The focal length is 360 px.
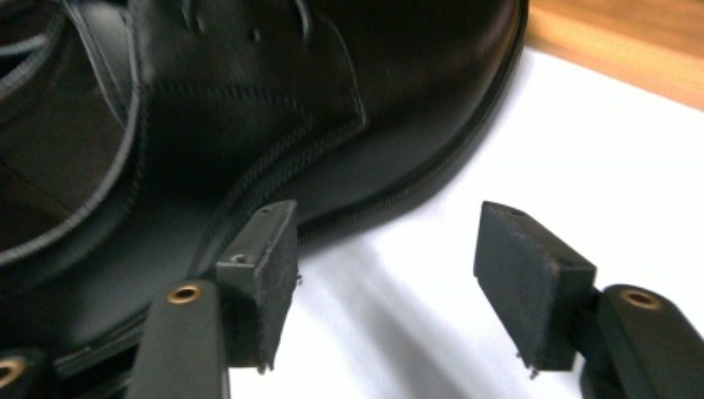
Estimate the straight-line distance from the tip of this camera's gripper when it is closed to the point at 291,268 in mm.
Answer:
34

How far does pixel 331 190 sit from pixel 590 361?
9.4cm

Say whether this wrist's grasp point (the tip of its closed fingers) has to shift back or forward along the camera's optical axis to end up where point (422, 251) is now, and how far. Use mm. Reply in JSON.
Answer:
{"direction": "forward", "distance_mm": 41}

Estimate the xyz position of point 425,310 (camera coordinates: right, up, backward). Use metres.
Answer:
(0.029, -0.043, -0.141)

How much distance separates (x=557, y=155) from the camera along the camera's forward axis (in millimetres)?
164

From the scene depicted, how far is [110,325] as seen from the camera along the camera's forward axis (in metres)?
0.100

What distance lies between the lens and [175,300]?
0.064 m

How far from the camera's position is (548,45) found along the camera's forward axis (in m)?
0.198

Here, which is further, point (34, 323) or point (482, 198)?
point (482, 198)

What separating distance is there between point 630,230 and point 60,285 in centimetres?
19.8

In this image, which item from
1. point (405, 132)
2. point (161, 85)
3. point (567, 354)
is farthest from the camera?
point (405, 132)

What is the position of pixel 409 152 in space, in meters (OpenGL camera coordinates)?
(0.024, 0.019, -0.149)

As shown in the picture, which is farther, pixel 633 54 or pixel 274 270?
pixel 633 54

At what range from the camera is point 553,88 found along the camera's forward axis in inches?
7.28

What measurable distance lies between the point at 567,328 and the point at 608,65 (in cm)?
16.8

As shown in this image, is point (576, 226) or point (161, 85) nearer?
point (161, 85)

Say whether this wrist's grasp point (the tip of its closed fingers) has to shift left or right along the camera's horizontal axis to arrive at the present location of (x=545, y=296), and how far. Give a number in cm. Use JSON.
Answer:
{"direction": "right", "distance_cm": 2.9}

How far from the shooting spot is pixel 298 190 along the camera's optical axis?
127 millimetres

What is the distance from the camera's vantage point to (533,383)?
0.117 metres

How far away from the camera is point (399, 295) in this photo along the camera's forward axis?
0.146m

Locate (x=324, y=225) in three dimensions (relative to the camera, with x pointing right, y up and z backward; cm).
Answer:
(-1.1, -1.1, -14.7)

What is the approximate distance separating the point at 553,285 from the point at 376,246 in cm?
9.6

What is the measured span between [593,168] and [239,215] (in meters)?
0.149

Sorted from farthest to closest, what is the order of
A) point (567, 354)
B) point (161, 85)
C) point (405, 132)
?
point (405, 132), point (161, 85), point (567, 354)

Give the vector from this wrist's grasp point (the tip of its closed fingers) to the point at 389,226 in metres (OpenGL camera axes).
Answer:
(0.008, -0.006, -0.052)

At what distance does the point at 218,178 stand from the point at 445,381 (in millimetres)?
104

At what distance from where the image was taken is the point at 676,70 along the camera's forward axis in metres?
0.168
